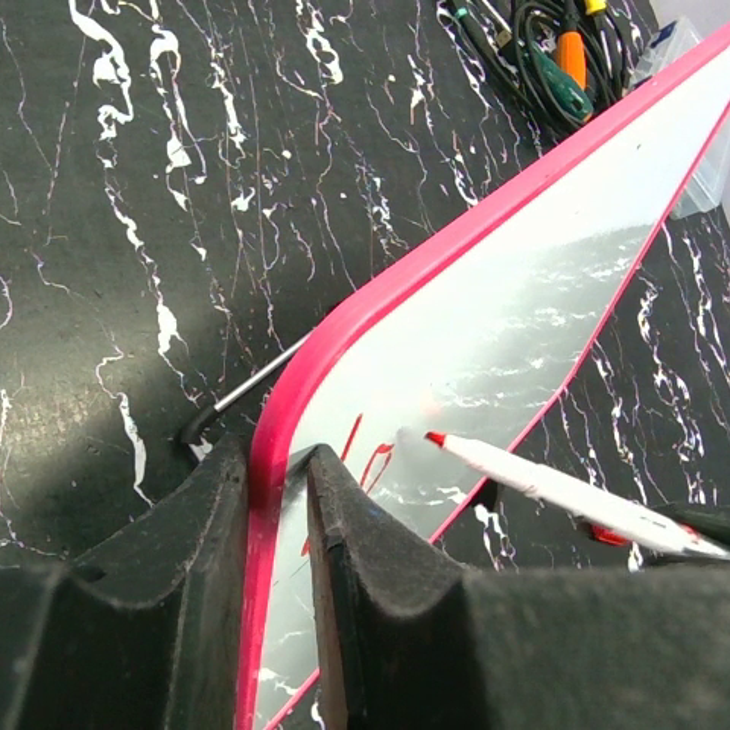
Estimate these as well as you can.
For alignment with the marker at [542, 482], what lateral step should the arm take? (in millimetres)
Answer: 74 millimetres right.
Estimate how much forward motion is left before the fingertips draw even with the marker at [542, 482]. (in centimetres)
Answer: 1.2 centimetres.
